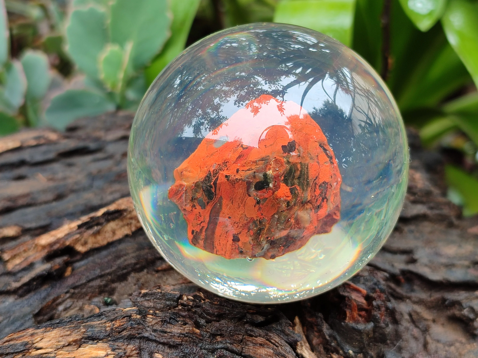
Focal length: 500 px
### How far back is the surface at x=406, y=239 relative to the clear resin sphere at x=267, y=163, as seen by the camera?
39 mm

### At what distance from the camera does the surface at x=288, y=208 appear?
118 mm

### Estimate, in the real 3D scene, the distance from the surface at x=288, y=208 to the clear resin sphere at x=267, y=163.
12 mm

### Along the viewing direction, how far away is the surface at x=194, y=180?
120 mm

### Measure the surface at x=194, y=180 to the surface at x=340, y=247, straight line.
40 mm

